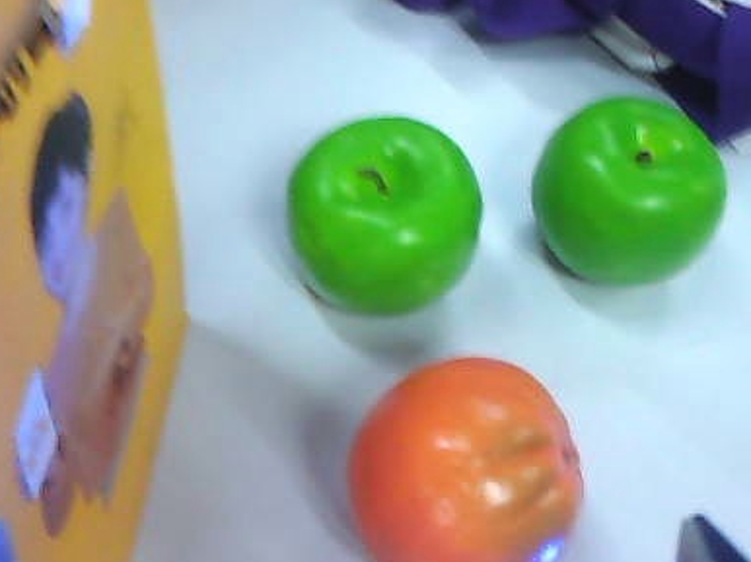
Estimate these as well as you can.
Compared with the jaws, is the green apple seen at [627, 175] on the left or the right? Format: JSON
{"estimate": "right"}
